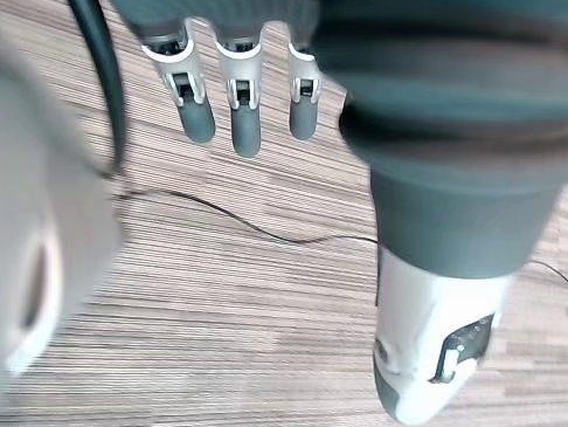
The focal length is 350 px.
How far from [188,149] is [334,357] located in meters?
0.465

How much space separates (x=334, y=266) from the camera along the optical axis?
2.258 ft

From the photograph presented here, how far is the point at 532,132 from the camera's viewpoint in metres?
0.053

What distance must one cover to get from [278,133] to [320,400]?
502 millimetres

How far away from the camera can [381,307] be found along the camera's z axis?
0.085 m

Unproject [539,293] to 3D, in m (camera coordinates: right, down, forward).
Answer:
(0.676, 0.210, 0.925)

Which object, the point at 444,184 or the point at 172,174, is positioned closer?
the point at 444,184

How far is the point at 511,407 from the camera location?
84.2cm

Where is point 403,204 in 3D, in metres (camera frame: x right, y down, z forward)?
(0.022, -0.002, 0.065)

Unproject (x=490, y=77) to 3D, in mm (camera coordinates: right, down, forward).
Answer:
(29, -19, 50)

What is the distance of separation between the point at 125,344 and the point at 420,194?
564 millimetres

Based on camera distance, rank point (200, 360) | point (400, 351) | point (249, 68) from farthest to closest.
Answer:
1. point (200, 360)
2. point (249, 68)
3. point (400, 351)

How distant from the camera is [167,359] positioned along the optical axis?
0.546m

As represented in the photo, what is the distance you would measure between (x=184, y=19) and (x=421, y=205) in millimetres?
68

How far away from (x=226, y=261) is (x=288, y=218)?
14.2cm

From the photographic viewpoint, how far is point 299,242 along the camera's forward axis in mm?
665

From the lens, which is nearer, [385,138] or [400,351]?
[385,138]

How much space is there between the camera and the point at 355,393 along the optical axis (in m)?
0.679

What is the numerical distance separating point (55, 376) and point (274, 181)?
17.28 inches

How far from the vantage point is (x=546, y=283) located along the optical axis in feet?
3.086

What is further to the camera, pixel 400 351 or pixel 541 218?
pixel 400 351

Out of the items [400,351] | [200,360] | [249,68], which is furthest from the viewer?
[200,360]

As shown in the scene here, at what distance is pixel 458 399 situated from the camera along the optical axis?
780 millimetres
